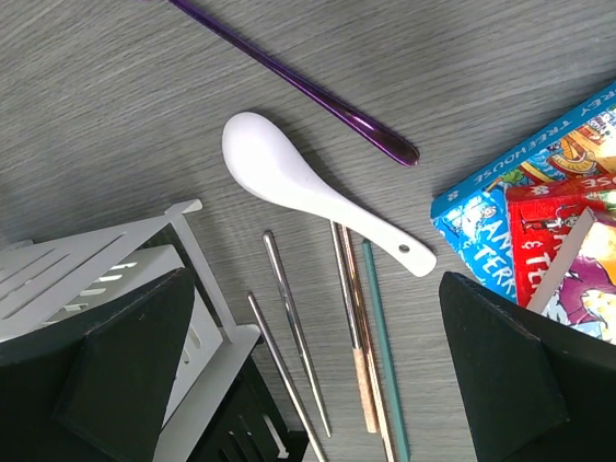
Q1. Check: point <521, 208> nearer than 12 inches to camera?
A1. Yes

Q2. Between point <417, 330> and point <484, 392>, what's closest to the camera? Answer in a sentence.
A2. Out of point <417, 330> and point <484, 392>, closest to the camera is point <484, 392>.

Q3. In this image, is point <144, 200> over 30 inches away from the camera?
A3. No

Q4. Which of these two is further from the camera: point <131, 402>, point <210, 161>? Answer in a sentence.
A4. Seen from the camera, of point <131, 402> and point <210, 161> the further one is point <210, 161>.

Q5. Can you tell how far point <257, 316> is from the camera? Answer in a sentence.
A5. The distance between the camera and point <257, 316> comes out to 11.8 inches.

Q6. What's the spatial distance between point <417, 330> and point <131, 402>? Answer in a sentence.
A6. The segment joining point <417, 330> and point <131, 402> has a length of 7.7 inches.

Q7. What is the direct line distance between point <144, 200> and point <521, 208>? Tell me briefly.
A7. Between point <144, 200> and point <521, 208>, the distance is 8.9 inches.

